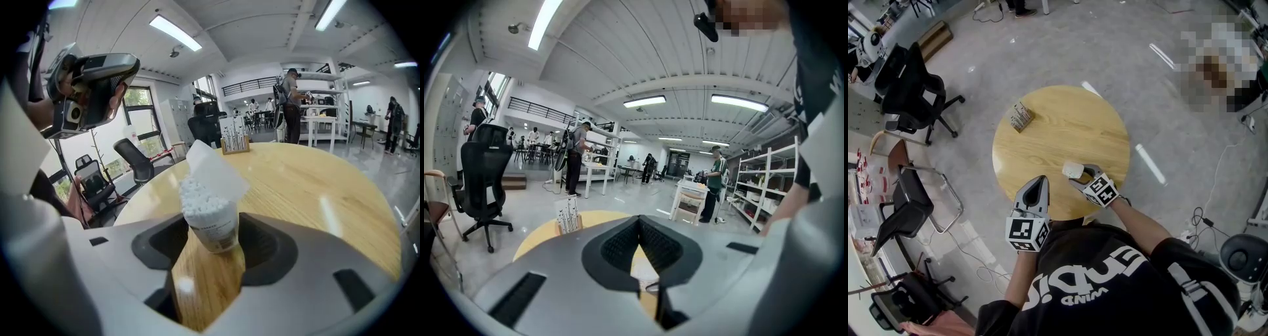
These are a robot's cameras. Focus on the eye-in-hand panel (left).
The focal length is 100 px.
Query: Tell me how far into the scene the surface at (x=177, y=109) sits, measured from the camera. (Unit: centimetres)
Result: 262.3 cm
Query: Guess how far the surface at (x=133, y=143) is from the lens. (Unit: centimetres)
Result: 168.7 cm
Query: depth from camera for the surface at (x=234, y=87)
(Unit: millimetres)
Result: 4809 mm
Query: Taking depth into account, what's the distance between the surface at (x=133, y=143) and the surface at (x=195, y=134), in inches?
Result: 57.3 in
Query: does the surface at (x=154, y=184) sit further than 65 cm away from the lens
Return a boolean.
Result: False
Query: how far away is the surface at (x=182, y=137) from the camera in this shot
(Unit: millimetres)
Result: 2869 mm
